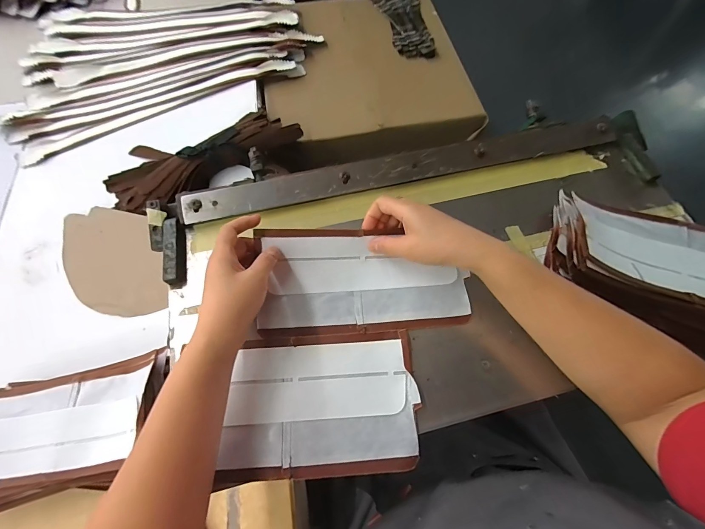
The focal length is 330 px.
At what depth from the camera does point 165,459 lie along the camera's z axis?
0.236 metres

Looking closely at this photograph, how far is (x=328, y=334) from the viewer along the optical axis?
1.135ft

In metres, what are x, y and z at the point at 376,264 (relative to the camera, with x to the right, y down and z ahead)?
(0.028, 0.000, 0.370)

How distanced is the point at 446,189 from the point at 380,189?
0.084m

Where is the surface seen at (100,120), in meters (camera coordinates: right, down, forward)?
(-0.504, -0.288, 0.658)

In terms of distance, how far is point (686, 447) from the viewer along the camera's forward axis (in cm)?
22.3

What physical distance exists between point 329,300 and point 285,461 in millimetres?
155

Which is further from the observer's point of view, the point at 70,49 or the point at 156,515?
the point at 70,49

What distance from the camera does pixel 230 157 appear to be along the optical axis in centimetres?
55.5

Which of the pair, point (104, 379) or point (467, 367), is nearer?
point (467, 367)

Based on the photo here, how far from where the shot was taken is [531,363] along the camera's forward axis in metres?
0.327

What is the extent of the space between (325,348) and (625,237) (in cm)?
33.8

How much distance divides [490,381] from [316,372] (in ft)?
0.570

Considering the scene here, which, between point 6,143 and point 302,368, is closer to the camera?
point 302,368

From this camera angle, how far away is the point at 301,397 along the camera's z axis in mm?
317

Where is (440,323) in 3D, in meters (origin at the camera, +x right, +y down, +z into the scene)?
(0.094, 0.064, 0.352)

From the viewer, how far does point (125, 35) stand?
774 mm

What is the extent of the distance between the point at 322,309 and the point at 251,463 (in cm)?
15.4

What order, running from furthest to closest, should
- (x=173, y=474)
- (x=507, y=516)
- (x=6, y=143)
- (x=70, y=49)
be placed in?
(x=70, y=49) > (x=6, y=143) > (x=173, y=474) > (x=507, y=516)

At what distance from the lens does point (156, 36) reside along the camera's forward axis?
0.768m

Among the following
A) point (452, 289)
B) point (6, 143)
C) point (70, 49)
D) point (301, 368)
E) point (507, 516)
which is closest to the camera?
point (507, 516)

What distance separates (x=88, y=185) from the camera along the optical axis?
0.581 m

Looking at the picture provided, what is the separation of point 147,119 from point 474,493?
0.795 metres
